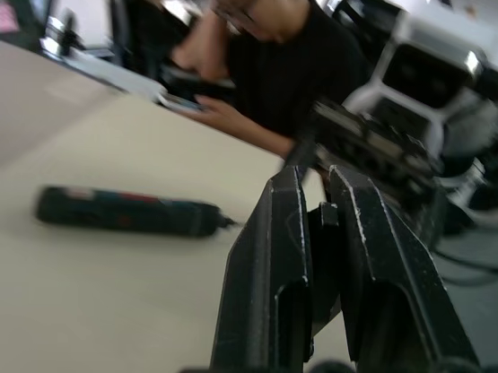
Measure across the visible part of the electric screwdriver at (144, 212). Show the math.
Physical size ≈ 19.0 cm
Endpoints: (37, 202), (234, 222)
Size in pixels = √((234 − 37)² + (222 − 202)²) = 198 px
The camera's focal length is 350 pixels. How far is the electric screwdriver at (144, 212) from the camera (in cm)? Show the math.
Depth = focal length × physical size ÷ size in pixels = 350 × 19.0 ÷ 198 = 33.6 cm
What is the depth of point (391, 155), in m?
0.176
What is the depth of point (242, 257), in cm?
6.3
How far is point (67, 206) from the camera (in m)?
0.306
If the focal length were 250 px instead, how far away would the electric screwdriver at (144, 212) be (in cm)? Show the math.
Depth = focal length × physical size ÷ size in pixels = 250 × 19.0 ÷ 198 = 24.0 cm
